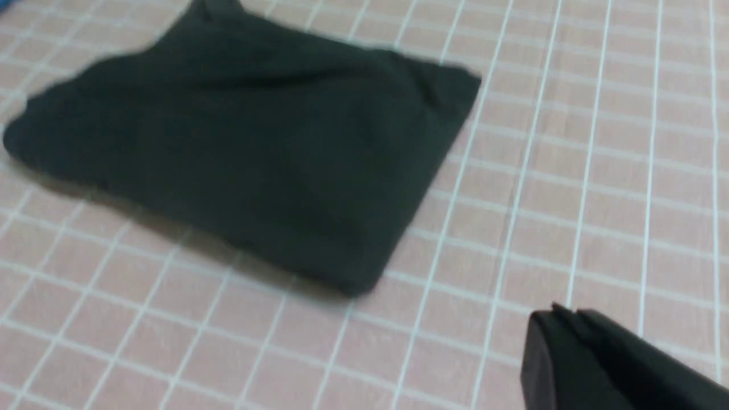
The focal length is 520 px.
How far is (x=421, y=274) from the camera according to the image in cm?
35.8

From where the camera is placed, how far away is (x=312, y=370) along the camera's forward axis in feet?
1.090

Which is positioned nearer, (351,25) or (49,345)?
(49,345)

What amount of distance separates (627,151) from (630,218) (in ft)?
0.202

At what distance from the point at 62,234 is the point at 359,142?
0.237 meters

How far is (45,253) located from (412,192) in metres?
0.279

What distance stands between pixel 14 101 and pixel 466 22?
42.2 cm

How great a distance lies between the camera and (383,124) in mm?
403

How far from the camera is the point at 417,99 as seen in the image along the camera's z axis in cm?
42.6

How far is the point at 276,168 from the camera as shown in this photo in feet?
1.209

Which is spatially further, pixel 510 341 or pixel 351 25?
pixel 351 25

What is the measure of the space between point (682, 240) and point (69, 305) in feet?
1.419

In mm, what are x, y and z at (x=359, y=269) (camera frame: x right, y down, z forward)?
(-10, 35, 332)

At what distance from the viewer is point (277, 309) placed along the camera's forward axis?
1.160 feet

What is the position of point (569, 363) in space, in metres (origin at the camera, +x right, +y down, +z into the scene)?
(0.034, 0.026, 0.090)

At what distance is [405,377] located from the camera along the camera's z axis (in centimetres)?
32.6

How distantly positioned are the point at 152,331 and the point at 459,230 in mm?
224

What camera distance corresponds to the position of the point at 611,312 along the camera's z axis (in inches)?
13.27

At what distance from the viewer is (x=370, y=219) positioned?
35.5 centimetres

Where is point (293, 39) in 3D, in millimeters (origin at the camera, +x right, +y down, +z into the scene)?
(-71, -153, 450)

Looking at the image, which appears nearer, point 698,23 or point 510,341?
point 510,341
